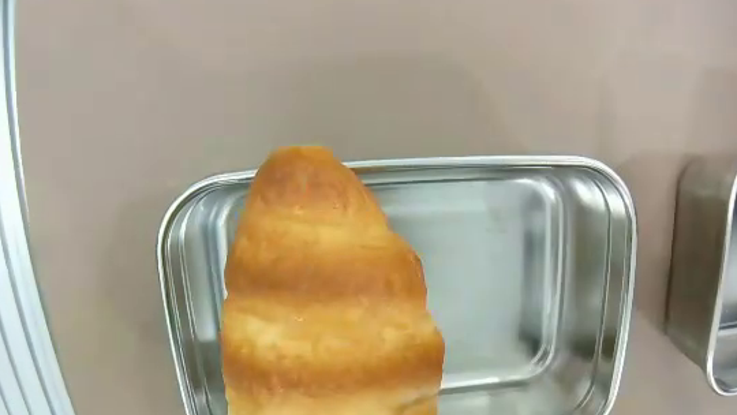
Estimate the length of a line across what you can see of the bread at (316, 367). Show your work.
Real size ≈ 5.0 cm
Endpoints: (221, 367), (442, 367)
Size in the image = 442 - 221 = 221 px
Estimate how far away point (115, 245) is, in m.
0.228
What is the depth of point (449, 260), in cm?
22.9
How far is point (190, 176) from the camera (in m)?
0.220
